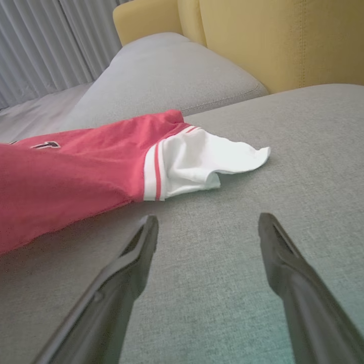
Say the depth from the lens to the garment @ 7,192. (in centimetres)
19.2
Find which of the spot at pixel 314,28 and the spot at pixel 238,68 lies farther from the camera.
spot at pixel 238,68
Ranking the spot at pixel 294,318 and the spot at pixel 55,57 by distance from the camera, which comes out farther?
spot at pixel 55,57
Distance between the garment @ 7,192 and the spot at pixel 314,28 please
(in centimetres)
54.6
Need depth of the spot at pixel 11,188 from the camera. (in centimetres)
19.3
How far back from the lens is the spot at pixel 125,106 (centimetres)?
62.4
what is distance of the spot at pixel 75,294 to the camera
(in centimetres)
16.8
